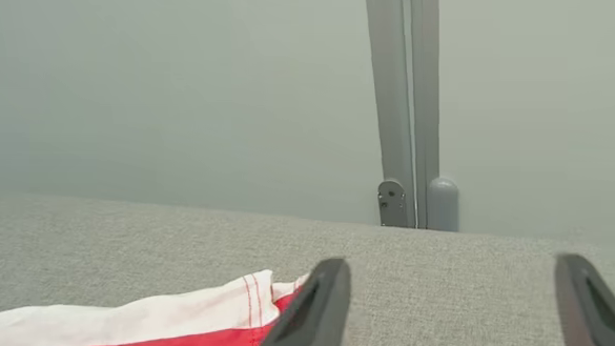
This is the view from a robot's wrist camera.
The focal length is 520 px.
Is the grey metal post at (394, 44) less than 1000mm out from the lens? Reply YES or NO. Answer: YES
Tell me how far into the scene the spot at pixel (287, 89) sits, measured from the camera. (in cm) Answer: 65.7cm
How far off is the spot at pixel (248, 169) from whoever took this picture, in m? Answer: 0.746m
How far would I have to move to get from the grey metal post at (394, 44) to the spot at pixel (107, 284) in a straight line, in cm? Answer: 38.2cm
